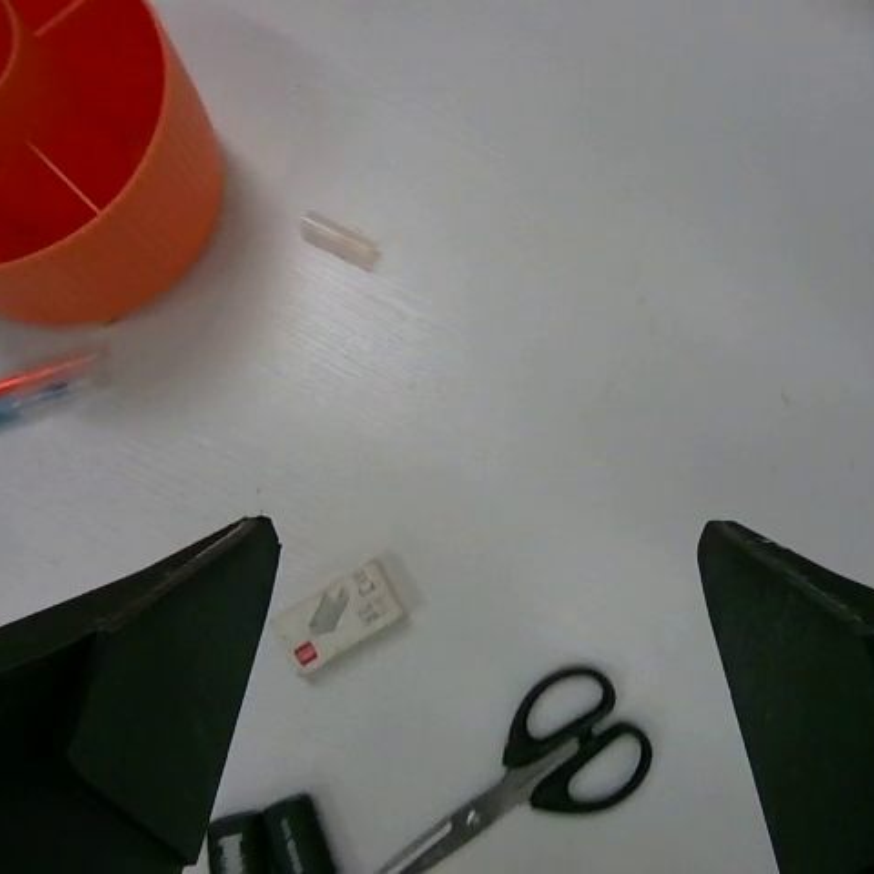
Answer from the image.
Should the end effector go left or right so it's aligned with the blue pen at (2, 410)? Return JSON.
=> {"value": "left"}
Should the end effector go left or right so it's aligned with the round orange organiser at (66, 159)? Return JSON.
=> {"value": "left"}
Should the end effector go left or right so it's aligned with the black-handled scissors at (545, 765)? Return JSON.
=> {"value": "right"}
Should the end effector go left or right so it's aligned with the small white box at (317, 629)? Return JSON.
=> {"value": "left"}
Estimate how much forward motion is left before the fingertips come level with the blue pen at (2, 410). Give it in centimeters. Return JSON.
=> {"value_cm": 14.7}
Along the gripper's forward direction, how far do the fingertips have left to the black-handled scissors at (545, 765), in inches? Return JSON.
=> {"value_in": 0.7}
